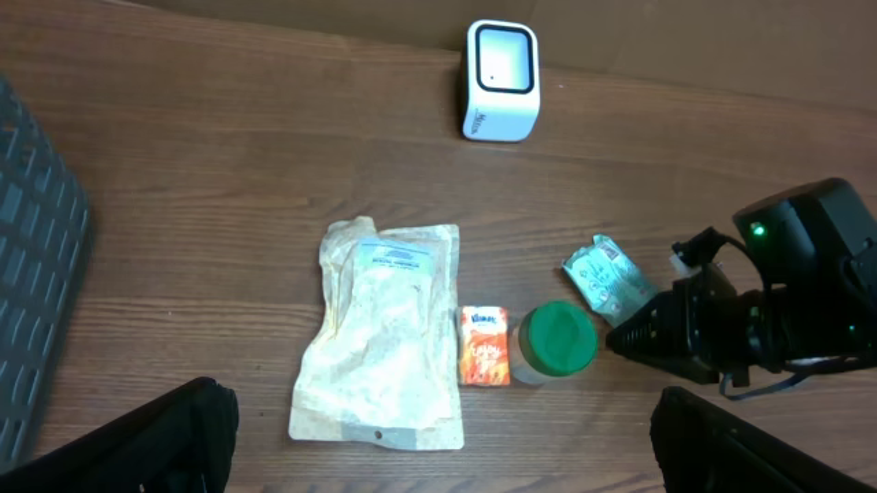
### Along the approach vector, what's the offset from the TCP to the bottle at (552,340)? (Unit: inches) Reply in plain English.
The along-axis distance from the fingertips to the bottle at (552,340) works out to 9.7in.

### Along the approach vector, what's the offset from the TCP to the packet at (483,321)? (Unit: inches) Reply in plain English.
The along-axis distance from the fingertips to the packet at (483,321) works out to 11.5in.

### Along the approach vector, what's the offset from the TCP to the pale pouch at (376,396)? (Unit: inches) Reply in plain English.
The along-axis distance from the fingertips to the pale pouch at (376,396) works out to 9.1in.

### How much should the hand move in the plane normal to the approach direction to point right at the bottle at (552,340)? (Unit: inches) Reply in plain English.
The alignment correction needed for the bottle at (552,340) in the tool frame is 3.9in right and 6.8in down.

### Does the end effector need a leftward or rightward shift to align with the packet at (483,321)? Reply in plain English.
To grasp the packet at (483,321), the jaws have to slide right.

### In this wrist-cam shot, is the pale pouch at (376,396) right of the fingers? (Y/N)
N.

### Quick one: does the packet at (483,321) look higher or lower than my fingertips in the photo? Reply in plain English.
In the photo, the packet at (483,321) appears higher than the fingertips.

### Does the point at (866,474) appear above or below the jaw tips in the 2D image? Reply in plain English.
In the 2D image, the point at (866,474) is below the jaw tips.

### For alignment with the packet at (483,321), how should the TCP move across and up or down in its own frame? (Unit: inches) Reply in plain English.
To line the gripper up with the packet at (483,321) in its own frame, it should move 1.7in right and 7.4in down.

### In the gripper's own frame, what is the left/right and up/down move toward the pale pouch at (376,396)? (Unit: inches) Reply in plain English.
Aligning the claw with the pale pouch at (376,396) in the gripper frame takes 2.3in left and 8.9in down.

